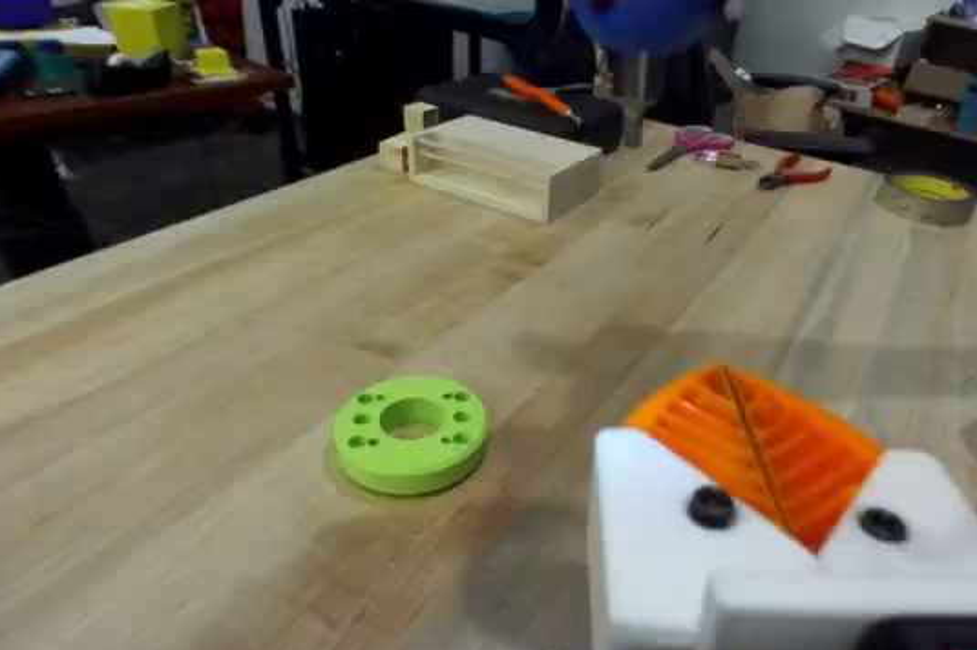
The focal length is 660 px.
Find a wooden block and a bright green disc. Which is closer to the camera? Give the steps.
Wooden block: pixel (523, 172), depth ≈ 67.1 cm
Bright green disc: pixel (413, 420), depth ≈ 40.9 cm
Comparison: 40.9 < 67.1
Answer: bright green disc
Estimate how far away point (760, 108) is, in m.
1.521
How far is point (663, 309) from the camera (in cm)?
55.4
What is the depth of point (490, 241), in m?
0.636
